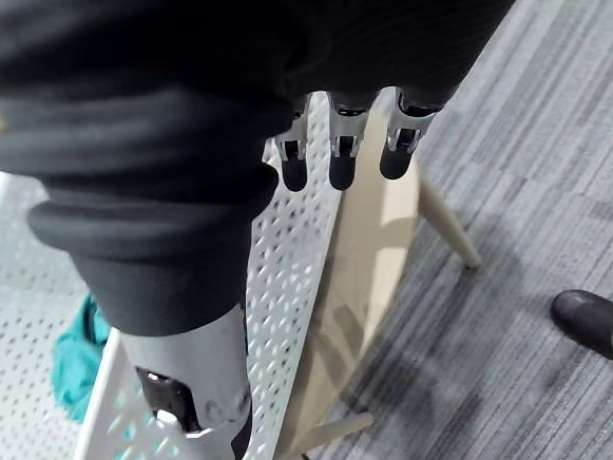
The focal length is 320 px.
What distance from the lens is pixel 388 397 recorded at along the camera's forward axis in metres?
0.562

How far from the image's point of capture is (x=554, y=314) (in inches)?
18.79

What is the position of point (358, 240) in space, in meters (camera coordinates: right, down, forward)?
(0.035, 0.007, 0.216)

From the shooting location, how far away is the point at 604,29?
544mm

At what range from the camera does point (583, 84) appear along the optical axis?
0.539 m

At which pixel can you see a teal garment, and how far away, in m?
(80, 360), 0.220 m

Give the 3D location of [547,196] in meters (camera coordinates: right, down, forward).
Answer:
(0.383, -0.052, 0.524)

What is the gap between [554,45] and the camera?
22.68 inches

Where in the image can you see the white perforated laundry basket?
(287,287)

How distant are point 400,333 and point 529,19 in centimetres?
62.1

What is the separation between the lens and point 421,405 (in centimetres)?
53.2

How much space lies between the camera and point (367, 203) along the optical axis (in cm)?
22.1

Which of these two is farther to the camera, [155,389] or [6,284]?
[6,284]

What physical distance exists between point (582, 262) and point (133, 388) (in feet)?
1.956

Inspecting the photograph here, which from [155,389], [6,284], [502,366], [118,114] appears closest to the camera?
[118,114]

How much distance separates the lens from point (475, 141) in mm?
603

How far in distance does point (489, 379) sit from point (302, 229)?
48.5 centimetres

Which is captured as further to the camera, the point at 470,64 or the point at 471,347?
the point at 471,347

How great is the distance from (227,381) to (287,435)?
157mm

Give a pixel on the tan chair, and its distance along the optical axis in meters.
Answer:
(375, 245), 0.212 meters
